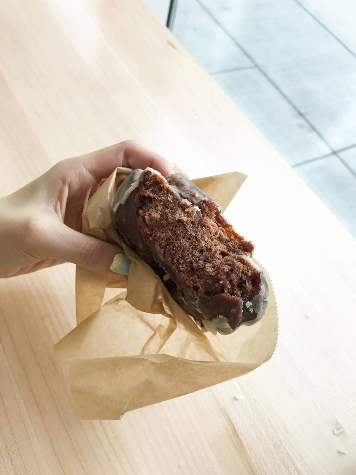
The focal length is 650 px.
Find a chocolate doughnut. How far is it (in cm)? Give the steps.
Location: (191, 249)
Edge pixels: (128, 177), (254, 322)
Apparent size = sqrt((254 - 128)**2 + (322 - 177)**2) = 192 px
True size ~ 8.9 cm
Depth = focal length * true size / apparent size = 650 * 8.9 / 192 = 30.1 cm
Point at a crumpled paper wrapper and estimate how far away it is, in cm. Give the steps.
Location: (149, 327)
Edge pixels: (138, 407), (195, 179)
Apparent size = sqrt((195 - 138)**2 + (407 - 179)**2) = 235 px
True size ~ 11.7 cm
Depth = focal length * true size / apparent size = 650 * 11.7 / 235 = 32.4 cm
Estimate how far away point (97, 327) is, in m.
0.337
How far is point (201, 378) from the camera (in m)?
0.301
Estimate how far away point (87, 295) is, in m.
0.337
